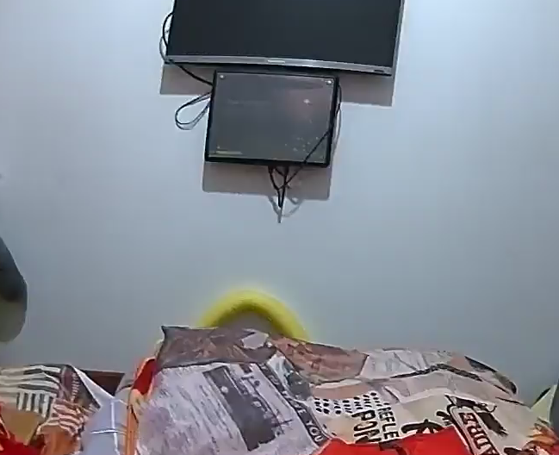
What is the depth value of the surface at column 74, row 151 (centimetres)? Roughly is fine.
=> 172 centimetres
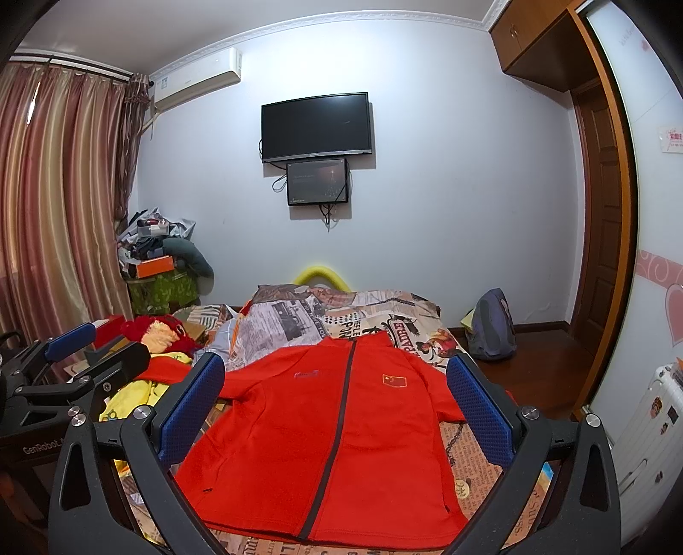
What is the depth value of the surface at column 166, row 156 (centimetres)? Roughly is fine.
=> 167 centimetres
